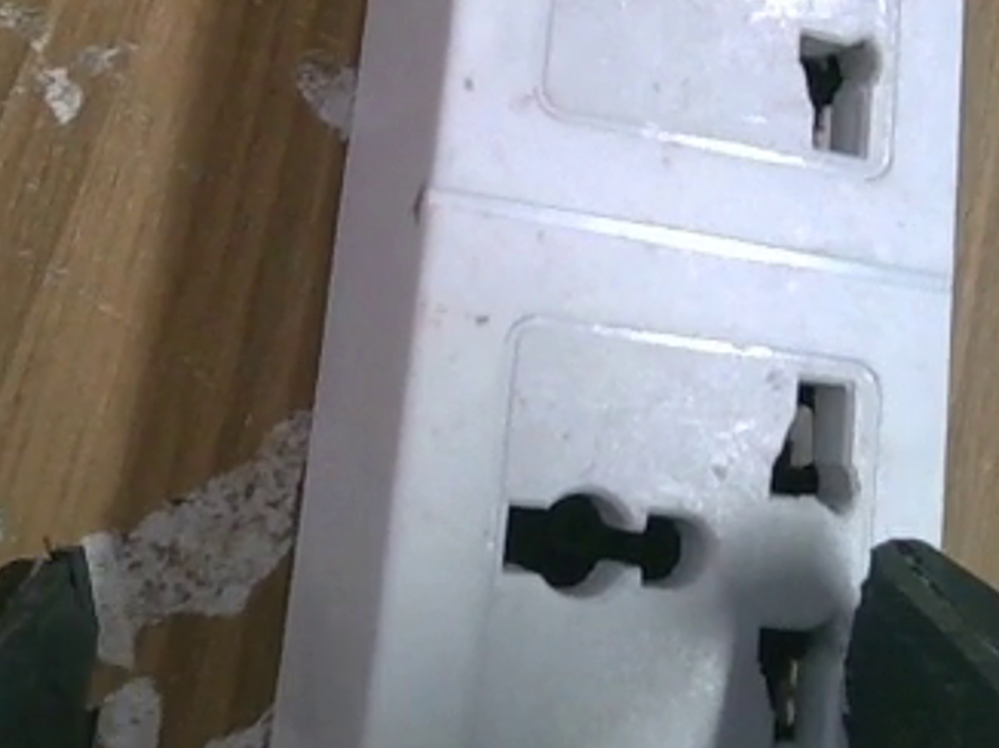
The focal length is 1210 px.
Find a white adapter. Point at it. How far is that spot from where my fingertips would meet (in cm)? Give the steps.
Where the fingertips would meet: at (464, 631), depth ~ 9.5 cm
White adapter: at (632, 387), depth ~ 9.3 cm
Ahead = object depth - fingertip depth = 9.3 - 9.5 = -0.2 cm
Right of the fingertips ~ 1.3 cm
Down from the fingertips ~ -2.0 cm
Total distance = sqrt(ahead**2 + right**2 + down**2) = sqrt((-0.2)**2 + 1.3**2 + (-2.0)**2) = 2.4 cm
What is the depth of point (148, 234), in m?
0.115
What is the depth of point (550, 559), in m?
0.094
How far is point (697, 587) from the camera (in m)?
0.093
